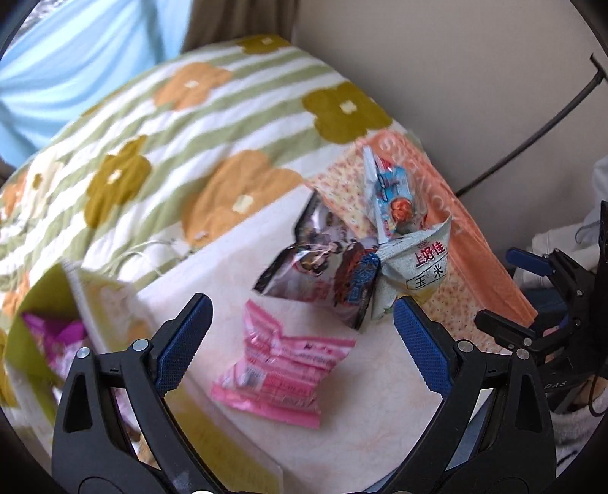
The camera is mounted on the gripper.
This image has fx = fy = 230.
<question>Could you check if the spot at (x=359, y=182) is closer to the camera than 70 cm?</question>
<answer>yes</answer>
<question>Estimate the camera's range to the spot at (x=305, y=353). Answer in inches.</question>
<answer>7.7</answer>
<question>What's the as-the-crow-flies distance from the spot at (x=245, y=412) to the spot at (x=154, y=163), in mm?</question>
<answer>594</answer>
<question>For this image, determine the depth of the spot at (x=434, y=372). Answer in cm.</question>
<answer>6.6</answer>
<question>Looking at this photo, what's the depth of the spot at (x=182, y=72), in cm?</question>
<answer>64.3</answer>
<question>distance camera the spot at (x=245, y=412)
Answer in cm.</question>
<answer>20.6</answer>
